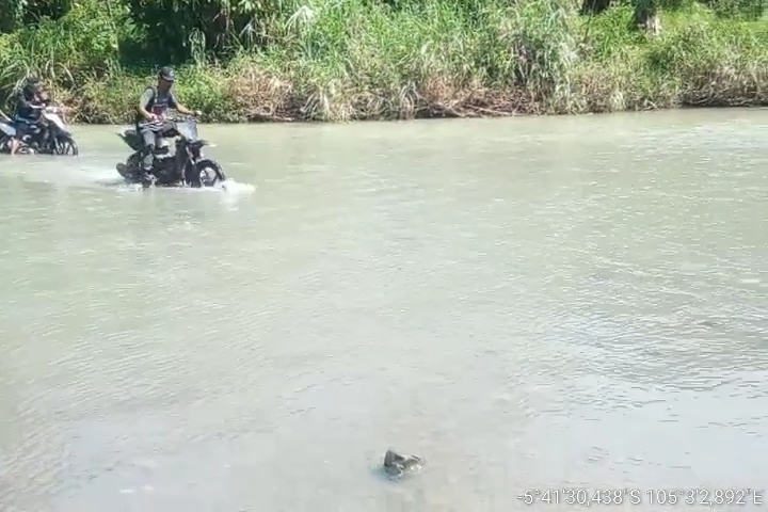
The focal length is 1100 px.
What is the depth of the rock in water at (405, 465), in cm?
446.1
